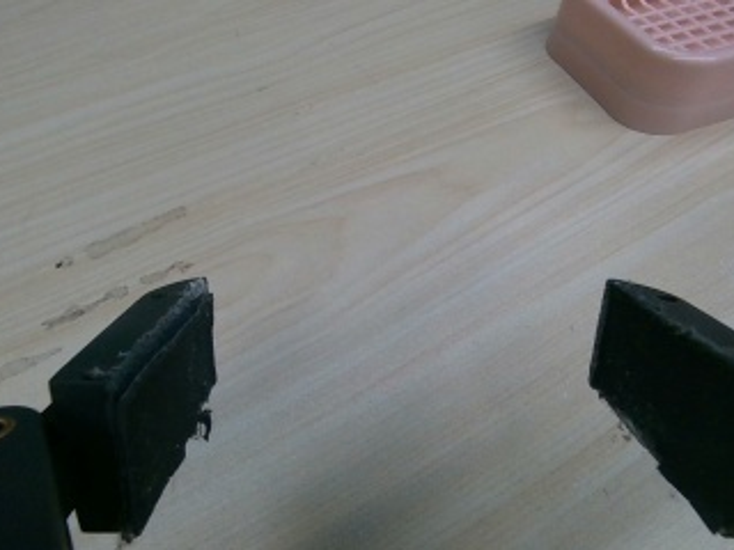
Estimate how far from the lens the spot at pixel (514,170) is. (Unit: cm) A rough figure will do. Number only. 20
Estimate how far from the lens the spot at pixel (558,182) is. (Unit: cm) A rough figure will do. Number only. 20
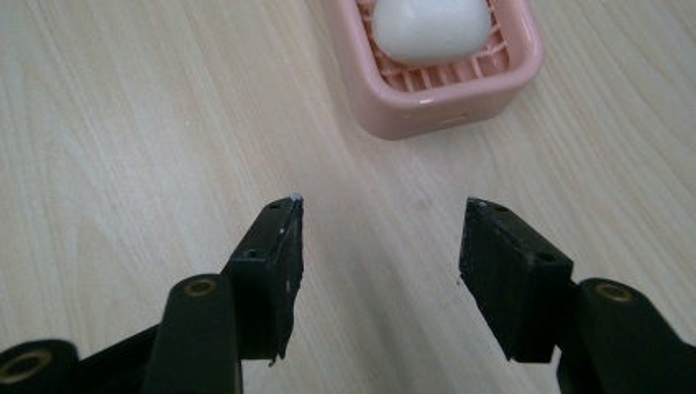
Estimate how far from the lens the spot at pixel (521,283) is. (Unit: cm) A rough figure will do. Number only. 7
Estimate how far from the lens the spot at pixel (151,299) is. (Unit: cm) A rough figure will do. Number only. 16
